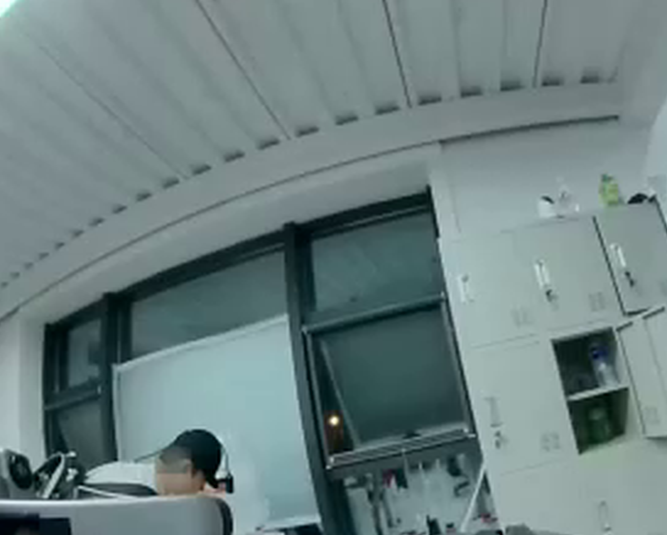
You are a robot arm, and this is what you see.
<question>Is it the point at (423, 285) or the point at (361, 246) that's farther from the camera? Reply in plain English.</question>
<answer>In terms of distance to the camera, between the point at (423, 285) and the point at (361, 246) the larger belongs to the point at (361, 246).</answer>
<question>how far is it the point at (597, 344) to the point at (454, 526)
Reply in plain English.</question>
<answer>The point at (597, 344) and the point at (454, 526) are 1.36 m apart.</answer>
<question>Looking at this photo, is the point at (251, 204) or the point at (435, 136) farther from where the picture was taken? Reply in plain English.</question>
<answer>Looking at the point at (251, 204) and the point at (435, 136), the one further back is the point at (251, 204).</answer>
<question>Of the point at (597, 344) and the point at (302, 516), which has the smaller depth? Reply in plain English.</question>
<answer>Of the point at (597, 344) and the point at (302, 516), the one in front from the camera's view is the point at (597, 344).</answer>
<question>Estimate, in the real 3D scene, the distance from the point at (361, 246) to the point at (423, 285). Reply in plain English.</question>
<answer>In the real scene, the point at (361, 246) and the point at (423, 285) are separated by 0.56 m, point to point.</answer>
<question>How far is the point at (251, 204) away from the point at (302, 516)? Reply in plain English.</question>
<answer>In the real scene, the point at (251, 204) and the point at (302, 516) are separated by 1.84 m, point to point.</answer>
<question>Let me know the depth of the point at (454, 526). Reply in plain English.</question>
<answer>The distance between the lens and the point at (454, 526) is 1.68 m.</answer>
